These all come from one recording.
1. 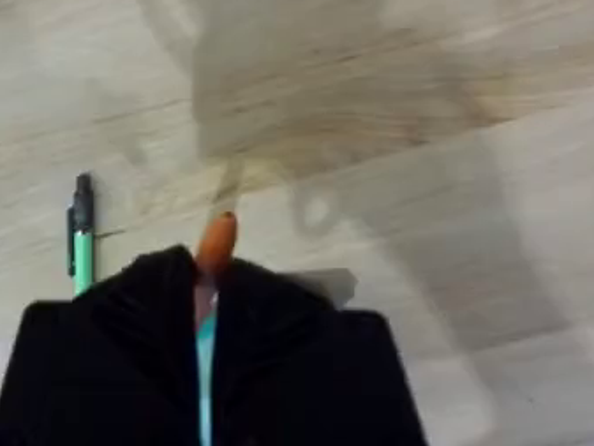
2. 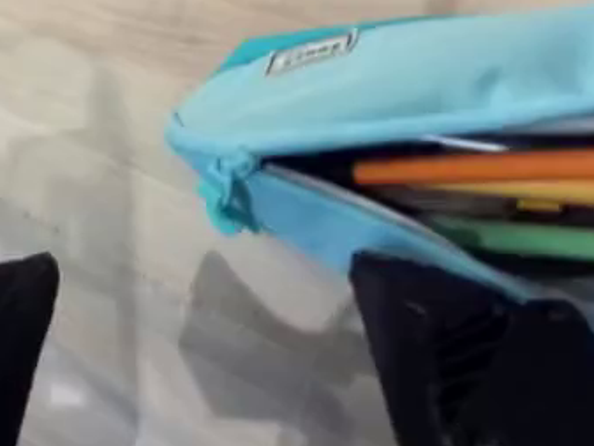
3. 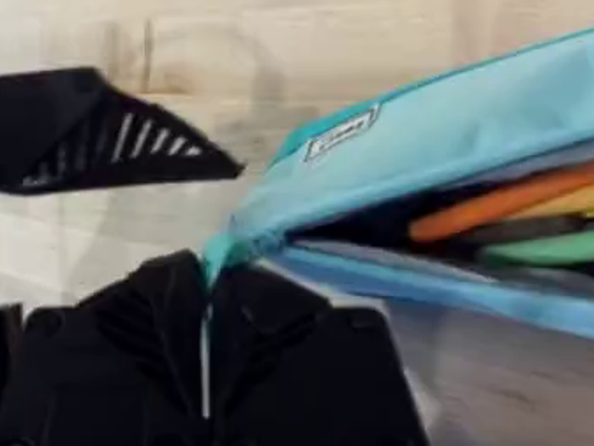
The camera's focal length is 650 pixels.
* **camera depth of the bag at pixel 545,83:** 19.8 cm
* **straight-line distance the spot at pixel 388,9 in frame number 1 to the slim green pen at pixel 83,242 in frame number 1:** 20.8 cm
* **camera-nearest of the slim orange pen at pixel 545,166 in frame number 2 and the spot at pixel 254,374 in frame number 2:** The slim orange pen at pixel 545,166 in frame number 2
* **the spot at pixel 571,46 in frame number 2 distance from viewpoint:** 19.1 cm
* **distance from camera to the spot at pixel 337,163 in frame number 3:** 23.8 cm
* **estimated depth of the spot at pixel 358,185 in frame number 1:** 36.7 cm
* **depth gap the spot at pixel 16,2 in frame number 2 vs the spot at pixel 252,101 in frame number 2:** 11.1 cm
